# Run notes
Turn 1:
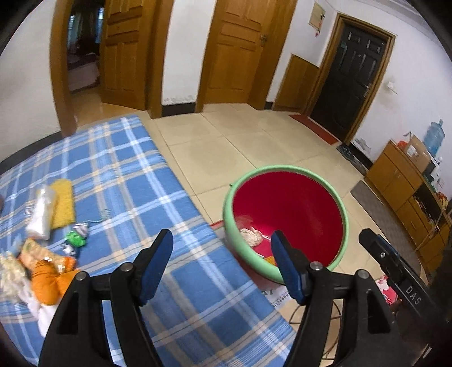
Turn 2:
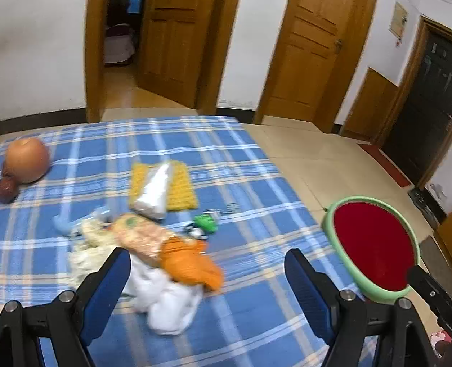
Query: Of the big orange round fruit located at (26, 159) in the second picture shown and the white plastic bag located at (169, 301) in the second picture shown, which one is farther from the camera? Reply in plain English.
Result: The big orange round fruit sits farther back.
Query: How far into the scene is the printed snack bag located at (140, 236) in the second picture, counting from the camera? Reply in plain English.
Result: The printed snack bag located at (140, 236) in the second picture sits about 20.7 cm away.
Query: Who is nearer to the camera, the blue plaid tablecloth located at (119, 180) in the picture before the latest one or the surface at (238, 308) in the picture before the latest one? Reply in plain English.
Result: The surface at (238, 308) in the picture before the latest one is in front.
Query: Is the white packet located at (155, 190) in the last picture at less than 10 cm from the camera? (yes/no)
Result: No
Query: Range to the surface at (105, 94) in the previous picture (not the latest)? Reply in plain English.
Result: That's 152.3 cm.
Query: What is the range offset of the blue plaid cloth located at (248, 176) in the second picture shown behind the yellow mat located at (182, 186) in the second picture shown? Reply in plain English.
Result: It's 6.6 cm farther away.
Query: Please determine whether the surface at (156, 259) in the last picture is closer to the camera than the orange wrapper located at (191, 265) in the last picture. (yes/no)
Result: No
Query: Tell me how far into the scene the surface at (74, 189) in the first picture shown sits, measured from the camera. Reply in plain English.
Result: The depth is 19.8 cm.
